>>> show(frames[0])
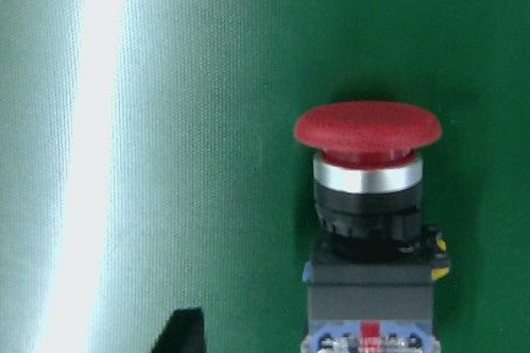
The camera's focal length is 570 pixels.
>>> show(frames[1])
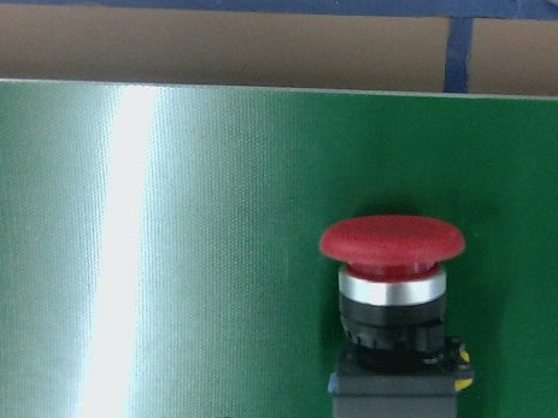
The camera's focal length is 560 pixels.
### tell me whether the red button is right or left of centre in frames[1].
right

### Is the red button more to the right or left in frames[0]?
right

